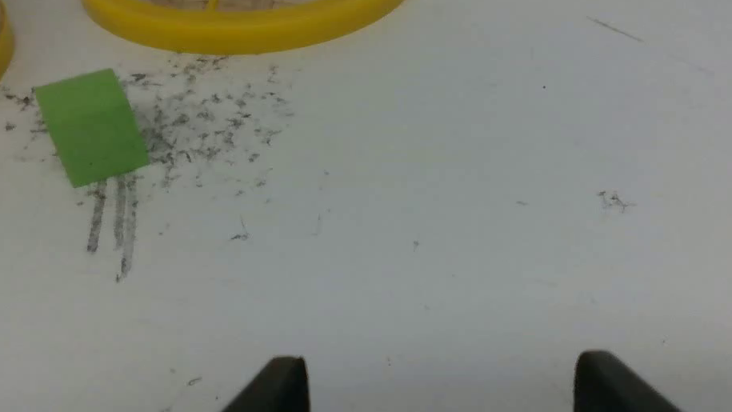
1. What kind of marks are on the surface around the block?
Dark scuffs and streaks
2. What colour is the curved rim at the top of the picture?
The curved rim is yellow.
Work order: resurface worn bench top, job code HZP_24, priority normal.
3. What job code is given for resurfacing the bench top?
HZP_24
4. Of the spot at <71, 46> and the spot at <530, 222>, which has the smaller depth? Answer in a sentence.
For the spot at <71, 46> versus the spot at <530, 222>, closer to the camera is the spot at <530, 222>.
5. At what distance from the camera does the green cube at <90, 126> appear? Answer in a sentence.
From the look of it, the green cube at <90, 126> is 28.7 centimetres from the camera.
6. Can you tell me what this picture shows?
A green block sits on a scuffed, pale surface near a yellow curved rim, with two dark gripper tips at the bottom edge.
